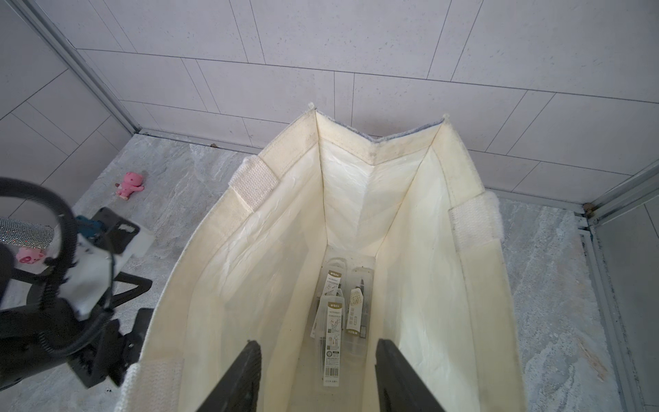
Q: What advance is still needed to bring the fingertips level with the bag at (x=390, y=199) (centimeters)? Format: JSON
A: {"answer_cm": 21.3}
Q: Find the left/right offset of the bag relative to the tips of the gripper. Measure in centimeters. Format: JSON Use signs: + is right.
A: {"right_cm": 8.8}
